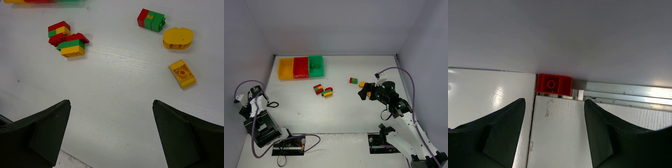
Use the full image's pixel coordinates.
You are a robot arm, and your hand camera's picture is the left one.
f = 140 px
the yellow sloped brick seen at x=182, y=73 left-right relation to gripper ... right
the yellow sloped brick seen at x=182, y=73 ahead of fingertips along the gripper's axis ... 0.140 meters
